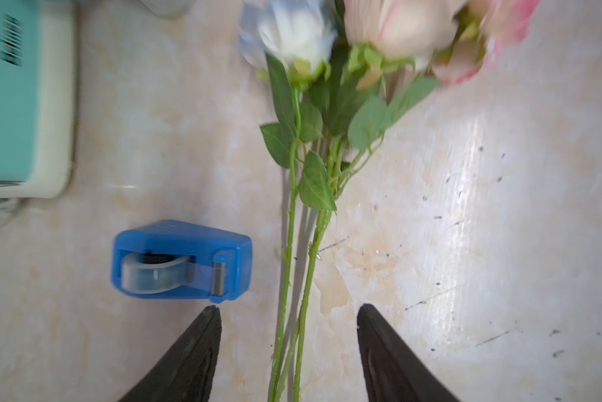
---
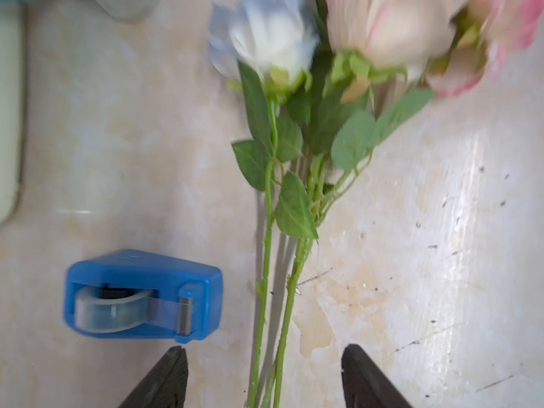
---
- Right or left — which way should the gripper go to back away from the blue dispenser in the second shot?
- right
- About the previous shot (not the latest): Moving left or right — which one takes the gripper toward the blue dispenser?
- left
